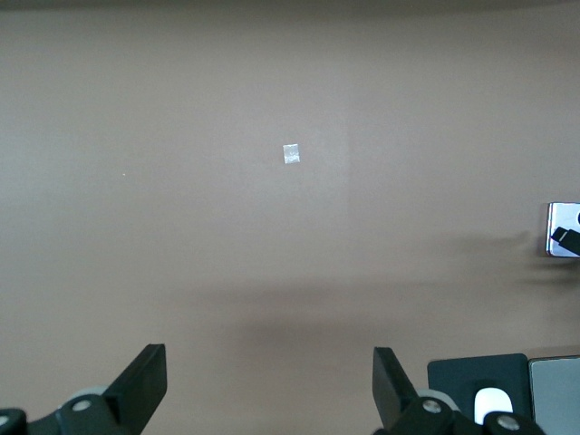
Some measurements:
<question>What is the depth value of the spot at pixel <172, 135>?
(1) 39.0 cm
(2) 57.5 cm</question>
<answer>(2) 57.5 cm</answer>
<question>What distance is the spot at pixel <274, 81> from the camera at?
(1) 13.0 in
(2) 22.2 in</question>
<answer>(2) 22.2 in</answer>
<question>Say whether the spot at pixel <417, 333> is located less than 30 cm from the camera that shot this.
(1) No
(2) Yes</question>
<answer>(1) No</answer>
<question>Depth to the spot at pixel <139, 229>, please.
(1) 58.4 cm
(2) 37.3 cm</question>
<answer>(1) 58.4 cm</answer>
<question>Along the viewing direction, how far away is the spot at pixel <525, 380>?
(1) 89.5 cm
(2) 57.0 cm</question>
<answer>(2) 57.0 cm</answer>
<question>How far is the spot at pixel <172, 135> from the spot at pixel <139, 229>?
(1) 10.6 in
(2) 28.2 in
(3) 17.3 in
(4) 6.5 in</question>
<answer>(4) 6.5 in</answer>
